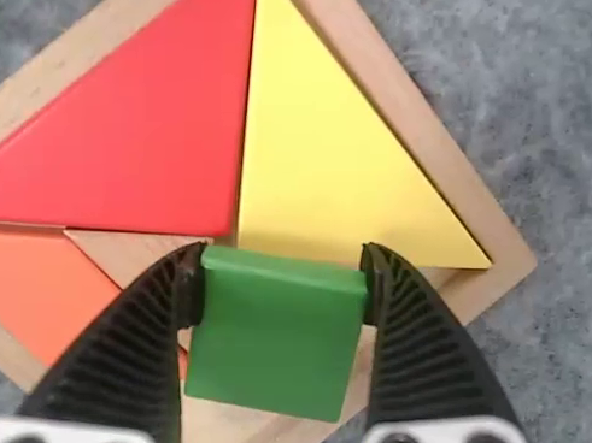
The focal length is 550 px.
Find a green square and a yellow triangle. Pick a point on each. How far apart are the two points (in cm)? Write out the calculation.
Green square: pixel (270, 336), depth: about 12.0 cm
Yellow triangle: pixel (317, 161), depth: about 13.2 cm
Difference in the image plane: about 4.0 cm
Depth difference = 13.2 - 12.0 = 1.2 cm
Distance = sqrt(difference in the image plane^2 + depth difference^2) = sqrt(4.0^2 + 1.2^2) = 4.2 cm
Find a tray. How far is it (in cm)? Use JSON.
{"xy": [390, 95], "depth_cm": 13.3}
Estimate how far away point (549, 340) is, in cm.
16.4
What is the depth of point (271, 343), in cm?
12.0
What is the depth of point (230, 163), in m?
0.128
